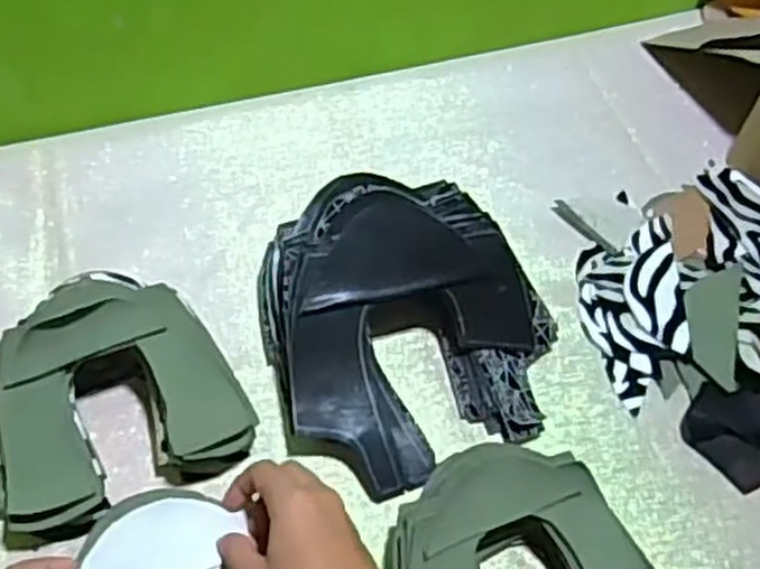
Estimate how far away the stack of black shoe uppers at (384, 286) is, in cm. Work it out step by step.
Endpoints: (378, 174), (378, 503)
Real size ≈ 24.0 cm
Size in the image = 503 − 174 = 329 px
Focal length ≈ 860 px
Distance = focal length × real size ÷ size in the image = 860 × 24.0 ÷ 329 = 62.7 cm
